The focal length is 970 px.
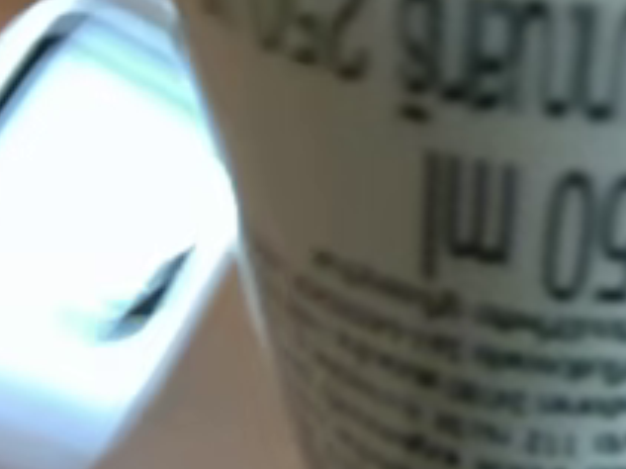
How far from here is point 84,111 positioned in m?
0.311

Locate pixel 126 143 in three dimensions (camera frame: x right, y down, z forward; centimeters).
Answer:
(-5.6, -2.9, 31.2)

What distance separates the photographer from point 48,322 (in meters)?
0.300

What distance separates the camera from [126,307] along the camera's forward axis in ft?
1.003

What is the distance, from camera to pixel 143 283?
1.009 feet

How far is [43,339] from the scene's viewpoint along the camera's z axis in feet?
0.981

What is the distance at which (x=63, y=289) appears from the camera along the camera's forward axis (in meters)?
0.303

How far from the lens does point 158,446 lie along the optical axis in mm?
361

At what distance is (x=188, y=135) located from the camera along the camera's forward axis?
1.038 feet

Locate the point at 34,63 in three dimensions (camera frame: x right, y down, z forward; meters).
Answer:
(-0.083, -0.053, 0.311)

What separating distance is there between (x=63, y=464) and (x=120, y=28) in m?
0.135

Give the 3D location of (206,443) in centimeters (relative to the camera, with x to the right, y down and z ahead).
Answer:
(-3.5, 7.3, 36.7)

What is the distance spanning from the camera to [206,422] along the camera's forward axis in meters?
0.370
